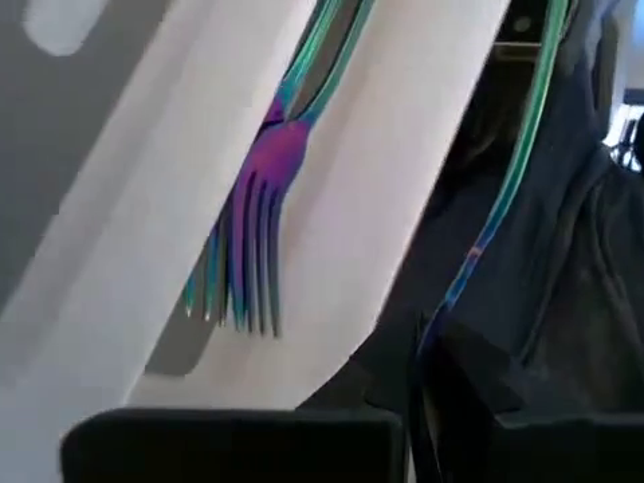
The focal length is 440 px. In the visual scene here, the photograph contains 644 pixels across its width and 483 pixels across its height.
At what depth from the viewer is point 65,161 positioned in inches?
4.86

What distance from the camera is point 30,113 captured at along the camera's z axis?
118mm

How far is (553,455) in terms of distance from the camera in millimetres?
35

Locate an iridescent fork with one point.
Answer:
(252,255)

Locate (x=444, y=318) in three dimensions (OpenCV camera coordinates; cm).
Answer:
(2.6, 1.6, 8.8)

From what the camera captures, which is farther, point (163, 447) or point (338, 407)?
point (338, 407)

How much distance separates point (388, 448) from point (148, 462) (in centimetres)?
2.0

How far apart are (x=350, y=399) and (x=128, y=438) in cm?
3.1

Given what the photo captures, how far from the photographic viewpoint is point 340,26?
0.162 metres

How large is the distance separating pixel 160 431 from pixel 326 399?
2.9 cm

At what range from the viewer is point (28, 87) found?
11.7cm

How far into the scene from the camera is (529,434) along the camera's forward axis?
4.0 centimetres

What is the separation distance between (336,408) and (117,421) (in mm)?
29

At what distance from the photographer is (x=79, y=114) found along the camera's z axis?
4.86 inches

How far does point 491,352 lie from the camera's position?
0.072 metres

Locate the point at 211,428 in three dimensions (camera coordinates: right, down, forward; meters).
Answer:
(-0.009, 0.015, 0.036)

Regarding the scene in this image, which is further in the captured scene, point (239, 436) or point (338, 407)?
point (338, 407)
